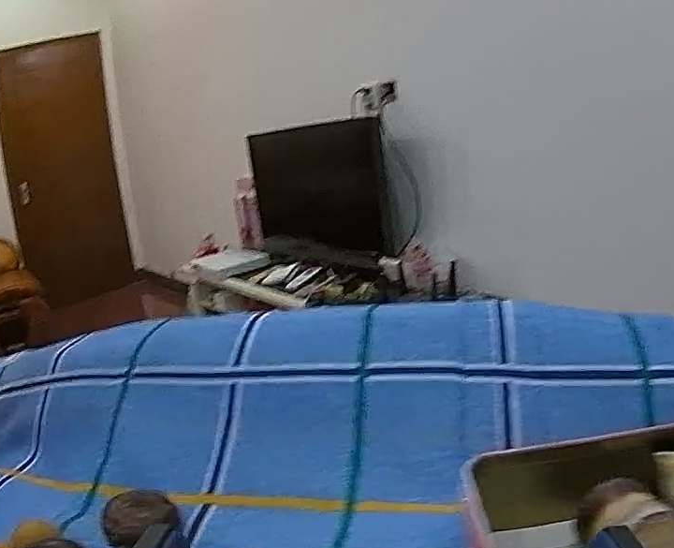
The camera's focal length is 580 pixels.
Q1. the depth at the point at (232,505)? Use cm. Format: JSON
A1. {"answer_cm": 27.8}

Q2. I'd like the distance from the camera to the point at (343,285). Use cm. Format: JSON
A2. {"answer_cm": 179.6}

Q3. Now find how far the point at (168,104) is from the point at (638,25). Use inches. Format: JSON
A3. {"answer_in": 111.9}

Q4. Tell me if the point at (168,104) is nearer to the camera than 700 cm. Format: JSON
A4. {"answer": true}

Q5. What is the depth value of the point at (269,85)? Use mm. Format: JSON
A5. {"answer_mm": 2398}

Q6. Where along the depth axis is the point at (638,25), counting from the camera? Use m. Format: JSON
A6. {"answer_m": 1.104}

